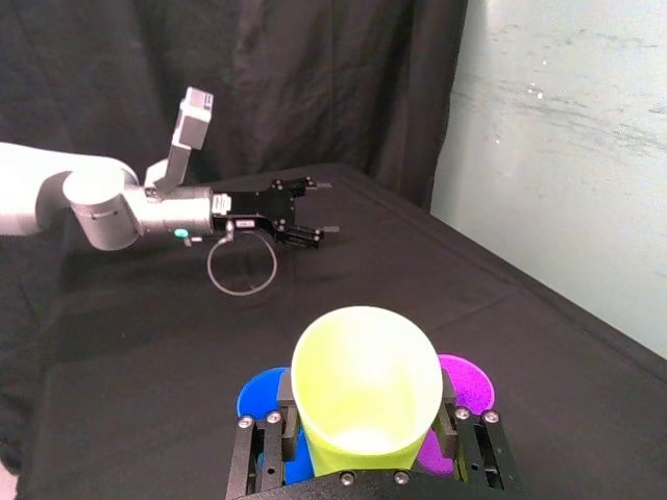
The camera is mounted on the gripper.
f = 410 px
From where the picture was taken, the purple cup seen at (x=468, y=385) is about 33.6 centimetres away.
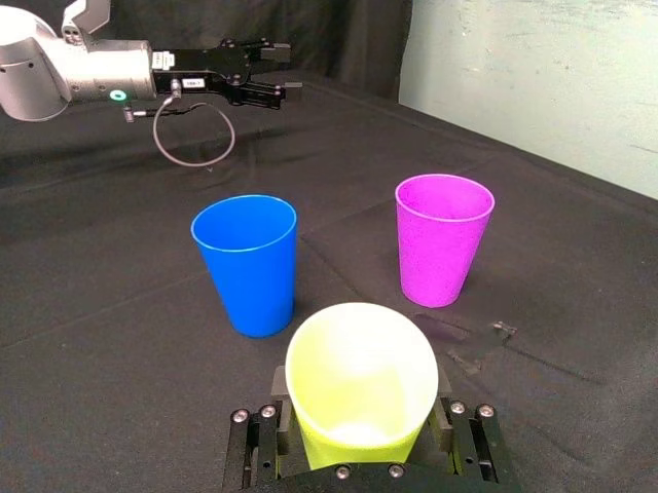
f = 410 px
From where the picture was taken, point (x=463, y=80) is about 88.0 centimetres away.
